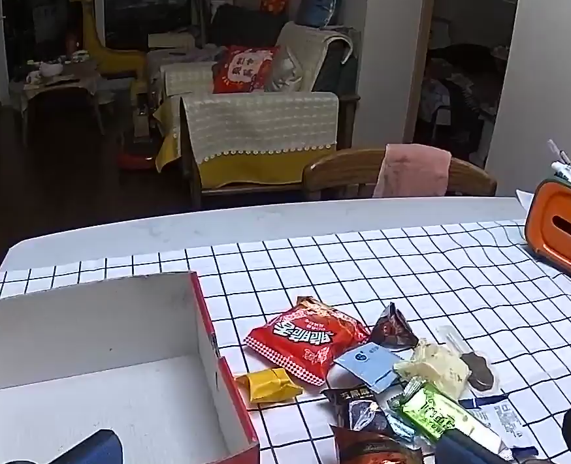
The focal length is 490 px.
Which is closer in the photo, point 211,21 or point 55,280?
point 55,280

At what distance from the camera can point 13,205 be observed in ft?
7.894

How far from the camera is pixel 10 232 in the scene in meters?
2.157

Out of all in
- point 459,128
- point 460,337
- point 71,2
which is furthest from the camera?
point 71,2

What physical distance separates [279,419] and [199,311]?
0.129 m

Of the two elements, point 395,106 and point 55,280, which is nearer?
point 55,280

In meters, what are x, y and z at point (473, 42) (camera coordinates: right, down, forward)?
(1.534, -1.629, 3.645)

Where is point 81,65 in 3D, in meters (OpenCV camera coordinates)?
(-1.575, -1.370, 3.484)

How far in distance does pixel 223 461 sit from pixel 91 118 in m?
3.918

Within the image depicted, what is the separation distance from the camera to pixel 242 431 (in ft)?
1.062

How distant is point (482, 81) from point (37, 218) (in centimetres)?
320.9

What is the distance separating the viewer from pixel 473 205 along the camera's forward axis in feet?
2.995

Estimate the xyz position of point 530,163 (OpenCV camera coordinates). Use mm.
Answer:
(727, -230, 1330)

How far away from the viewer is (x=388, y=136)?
2.537 meters

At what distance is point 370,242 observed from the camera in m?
0.750

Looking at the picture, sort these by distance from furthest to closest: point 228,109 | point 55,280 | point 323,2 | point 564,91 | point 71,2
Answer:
point 71,2
point 323,2
point 228,109
point 564,91
point 55,280

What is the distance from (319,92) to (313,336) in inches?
74.73

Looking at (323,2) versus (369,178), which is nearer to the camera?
(369,178)

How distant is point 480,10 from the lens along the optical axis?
3.524 metres

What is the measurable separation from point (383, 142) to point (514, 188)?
1196mm

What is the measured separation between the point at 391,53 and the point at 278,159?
795 mm

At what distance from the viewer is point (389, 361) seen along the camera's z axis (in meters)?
0.491

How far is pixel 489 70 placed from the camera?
340.7 cm
